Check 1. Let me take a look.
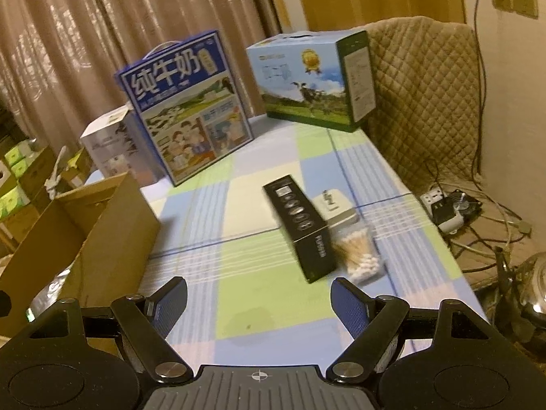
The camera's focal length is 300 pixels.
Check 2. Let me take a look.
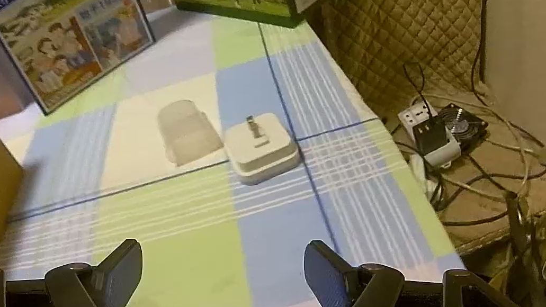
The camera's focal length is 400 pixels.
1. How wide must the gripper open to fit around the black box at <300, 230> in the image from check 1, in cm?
Just about 4.6 cm.
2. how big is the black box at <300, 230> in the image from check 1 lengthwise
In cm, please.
I'd say 14.7 cm.
